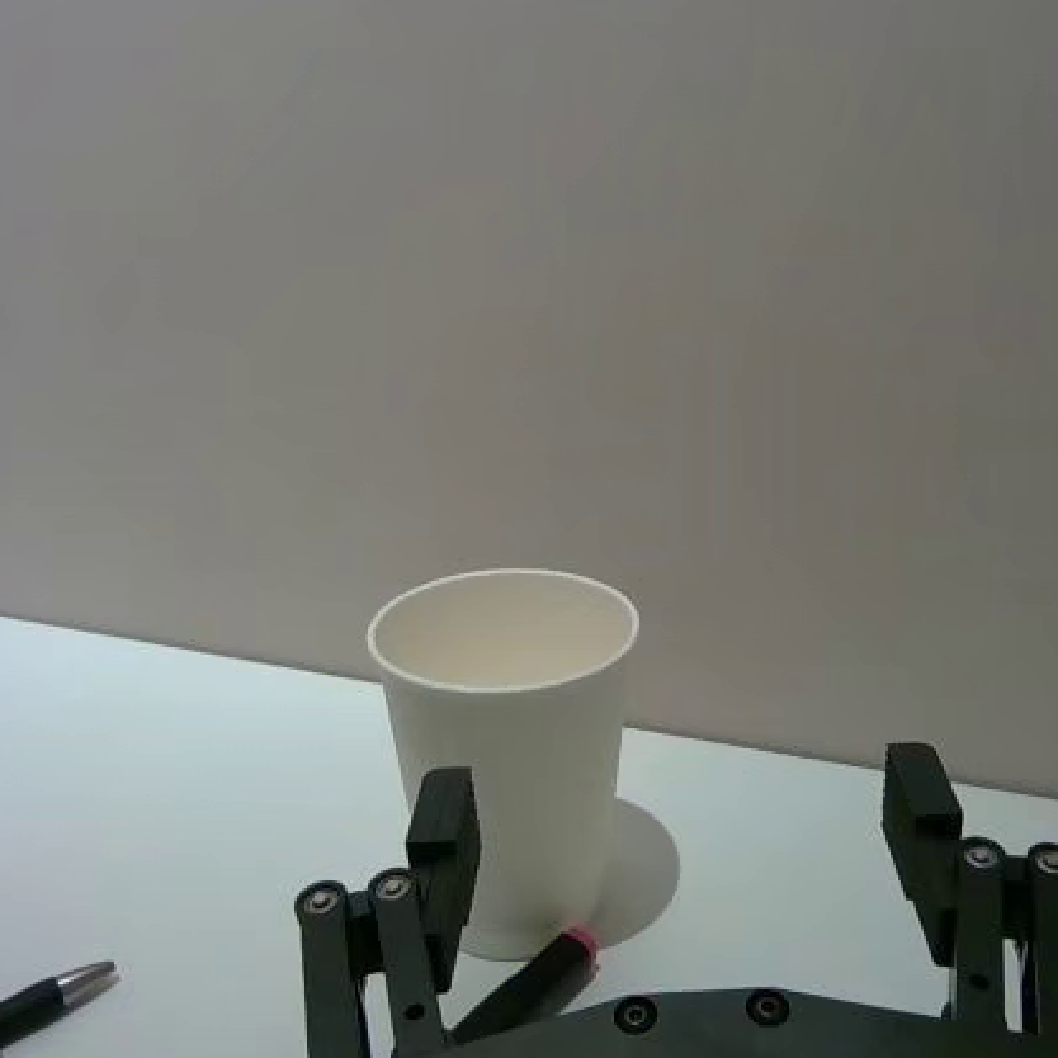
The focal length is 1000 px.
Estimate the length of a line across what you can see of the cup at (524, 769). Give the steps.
Physical size ~ 12.9 cm
Opposite edges: (492, 571), (552, 933)
Size in pixels = sqrt((552 - 492)**2 + (933 - 571)**2) = 367 px
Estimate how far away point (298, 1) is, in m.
0.40
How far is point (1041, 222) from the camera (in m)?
0.35
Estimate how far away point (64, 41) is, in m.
0.44
